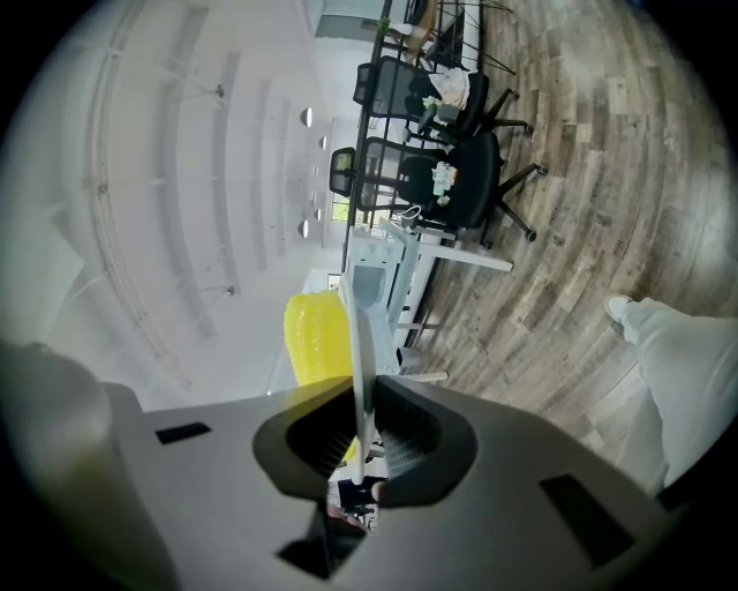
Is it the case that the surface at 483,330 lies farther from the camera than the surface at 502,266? yes
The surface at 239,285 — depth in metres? The surface at 239,285 has a depth from the camera of 3.8 metres.
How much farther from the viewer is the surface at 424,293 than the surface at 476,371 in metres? Measured from the camera, the surface at 424,293 sits behind the surface at 476,371 by 0.9 metres.
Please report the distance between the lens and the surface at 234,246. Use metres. The camera is separated from the surface at 234,246 by 3.4 metres.
